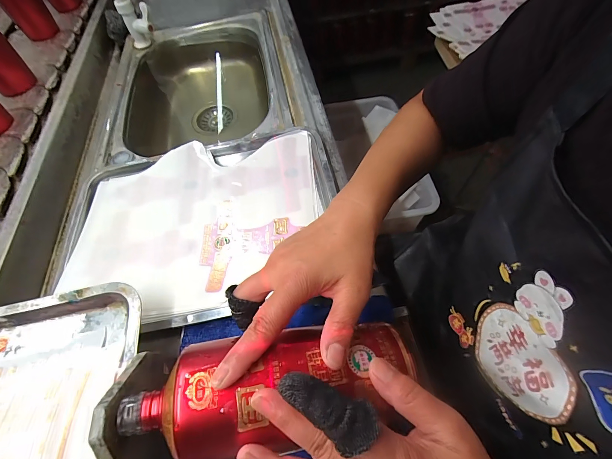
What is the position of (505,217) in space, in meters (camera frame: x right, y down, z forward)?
(0.158, -0.010, 0.232)

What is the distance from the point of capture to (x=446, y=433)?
0.585 ft

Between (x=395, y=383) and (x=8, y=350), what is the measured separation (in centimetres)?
38.6

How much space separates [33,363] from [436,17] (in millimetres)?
1287

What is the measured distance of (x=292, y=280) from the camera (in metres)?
0.22

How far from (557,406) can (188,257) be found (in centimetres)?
38.5

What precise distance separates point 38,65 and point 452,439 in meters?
0.99

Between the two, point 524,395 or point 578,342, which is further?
point 524,395

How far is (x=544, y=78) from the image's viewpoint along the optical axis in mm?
210

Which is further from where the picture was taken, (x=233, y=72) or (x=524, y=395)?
(x=233, y=72)

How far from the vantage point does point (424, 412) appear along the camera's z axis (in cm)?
18.4

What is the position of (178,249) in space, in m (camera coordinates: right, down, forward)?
(-0.171, 0.027, 0.394)

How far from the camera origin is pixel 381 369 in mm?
202

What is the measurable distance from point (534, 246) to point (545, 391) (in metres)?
0.11

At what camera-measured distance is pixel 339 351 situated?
0.661ft

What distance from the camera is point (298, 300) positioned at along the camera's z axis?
214 millimetres

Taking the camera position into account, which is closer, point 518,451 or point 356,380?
point 356,380

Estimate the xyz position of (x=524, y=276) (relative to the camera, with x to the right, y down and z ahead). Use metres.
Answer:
(0.157, 0.034, 0.211)

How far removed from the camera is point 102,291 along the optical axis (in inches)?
12.25

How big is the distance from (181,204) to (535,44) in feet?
1.41

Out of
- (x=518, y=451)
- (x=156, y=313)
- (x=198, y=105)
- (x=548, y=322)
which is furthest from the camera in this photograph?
(x=198, y=105)

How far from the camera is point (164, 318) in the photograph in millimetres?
340

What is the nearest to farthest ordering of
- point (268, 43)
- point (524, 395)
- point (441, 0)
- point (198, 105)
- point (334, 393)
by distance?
point (334, 393) → point (524, 395) → point (268, 43) → point (198, 105) → point (441, 0)
